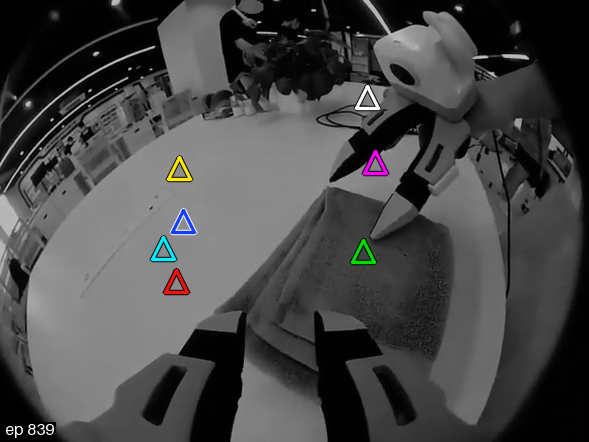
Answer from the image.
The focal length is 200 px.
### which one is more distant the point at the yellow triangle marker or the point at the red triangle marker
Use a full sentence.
Of the point at the yellow triangle marker and the point at the red triangle marker, the one farther from the camera is the point at the yellow triangle marker.

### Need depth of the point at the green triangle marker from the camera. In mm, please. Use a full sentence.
The distance from the camera to the point at the green triangle marker is 159 mm.

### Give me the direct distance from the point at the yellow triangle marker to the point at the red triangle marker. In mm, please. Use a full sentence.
The straight-line distance between the point at the yellow triangle marker and the point at the red triangle marker is 323 mm.

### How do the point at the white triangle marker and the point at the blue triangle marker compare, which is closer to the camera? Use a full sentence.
Between the point at the white triangle marker and the point at the blue triangle marker, the lens is nearest to the point at the blue triangle marker.

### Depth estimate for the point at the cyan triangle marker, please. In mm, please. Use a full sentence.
Looking through the camera, the point at the cyan triangle marker is about 241 mm away.

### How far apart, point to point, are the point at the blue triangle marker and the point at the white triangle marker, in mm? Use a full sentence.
The Euclidean distance from the point at the blue triangle marker to the point at the white triangle marker measures 992 mm.

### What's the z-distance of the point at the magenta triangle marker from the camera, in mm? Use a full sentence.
Seen from the camera, the point at the magenta triangle marker lies at a depth of 329 mm.

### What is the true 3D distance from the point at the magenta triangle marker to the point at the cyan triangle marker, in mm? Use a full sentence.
The point at the magenta triangle marker and the point at the cyan triangle marker are 386 mm apart.

